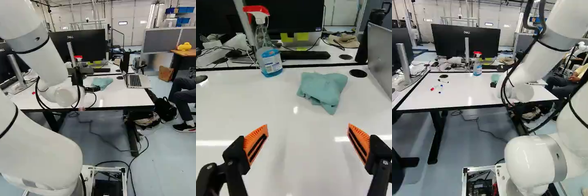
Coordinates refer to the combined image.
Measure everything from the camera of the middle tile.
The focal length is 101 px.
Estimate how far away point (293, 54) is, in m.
0.644
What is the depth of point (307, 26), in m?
0.595
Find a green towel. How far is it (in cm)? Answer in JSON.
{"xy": [324, 89], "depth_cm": 35.6}
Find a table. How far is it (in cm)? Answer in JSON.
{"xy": [302, 152], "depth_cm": 24.9}
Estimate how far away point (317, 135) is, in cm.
28.2
